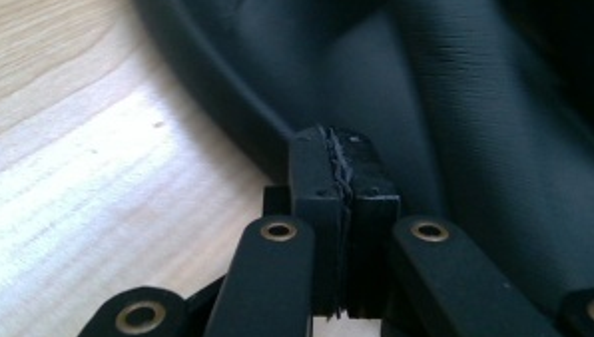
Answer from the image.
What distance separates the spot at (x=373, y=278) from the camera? 0.085m.
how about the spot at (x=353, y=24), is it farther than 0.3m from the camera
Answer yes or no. No.
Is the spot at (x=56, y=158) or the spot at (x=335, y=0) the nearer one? The spot at (x=56, y=158).
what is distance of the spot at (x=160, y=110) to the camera 0.133m.
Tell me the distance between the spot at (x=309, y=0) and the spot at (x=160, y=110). 0.064m.
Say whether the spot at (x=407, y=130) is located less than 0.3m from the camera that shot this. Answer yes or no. Yes.
